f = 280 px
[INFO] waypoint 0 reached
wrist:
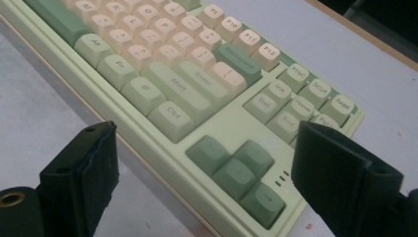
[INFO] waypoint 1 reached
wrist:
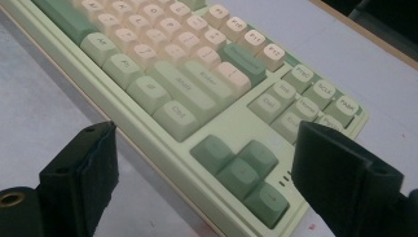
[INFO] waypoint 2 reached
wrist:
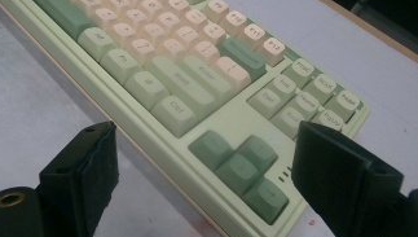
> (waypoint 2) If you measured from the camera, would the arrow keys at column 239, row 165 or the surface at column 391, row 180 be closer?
That's the surface at column 391, row 180.
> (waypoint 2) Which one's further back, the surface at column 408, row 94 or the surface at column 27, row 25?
The surface at column 408, row 94 lies farther out.
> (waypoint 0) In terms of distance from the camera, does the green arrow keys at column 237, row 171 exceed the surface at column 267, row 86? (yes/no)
no
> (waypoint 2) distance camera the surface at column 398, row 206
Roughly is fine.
0.07m from the camera.
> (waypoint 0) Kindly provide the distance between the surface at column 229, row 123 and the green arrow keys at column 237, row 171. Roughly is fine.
It comes to 0.04m.
